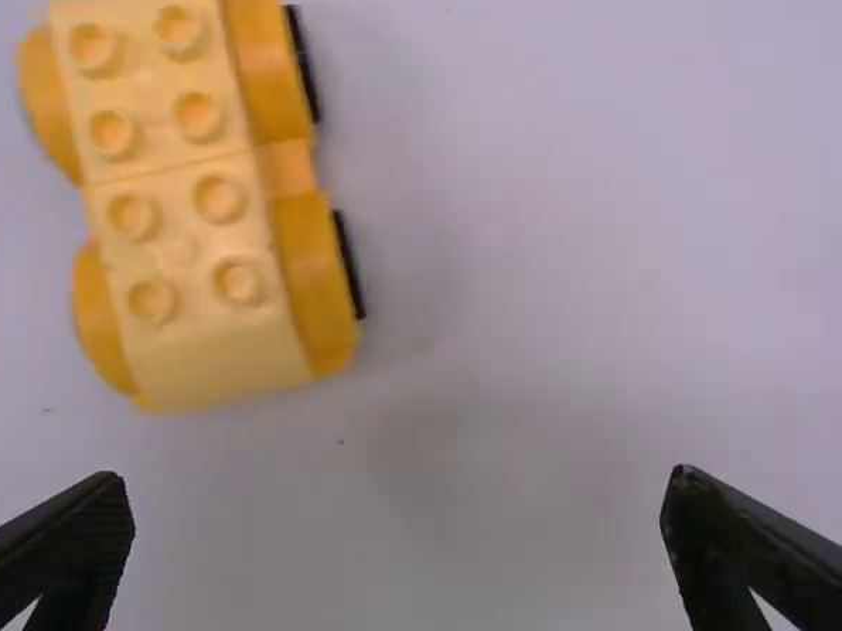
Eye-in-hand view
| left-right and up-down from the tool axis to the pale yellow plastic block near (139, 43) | Left 5 centimetres, then up 7 centimetres. |
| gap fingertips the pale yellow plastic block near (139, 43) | 10 centimetres. |
